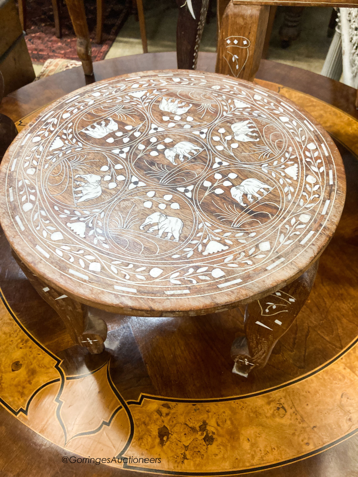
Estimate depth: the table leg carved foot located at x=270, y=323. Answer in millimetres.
I'd estimate 591 millimetres.
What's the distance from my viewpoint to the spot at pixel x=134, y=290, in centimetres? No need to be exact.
About 51 centimetres from the camera.
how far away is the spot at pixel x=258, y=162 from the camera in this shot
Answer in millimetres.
Roughly 633 millimetres.
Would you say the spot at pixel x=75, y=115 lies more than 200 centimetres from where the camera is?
no
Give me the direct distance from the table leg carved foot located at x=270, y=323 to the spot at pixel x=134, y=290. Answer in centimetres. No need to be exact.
It comes to 18 centimetres.
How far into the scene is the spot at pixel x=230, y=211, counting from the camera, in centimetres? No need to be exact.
Depth: 58 centimetres.
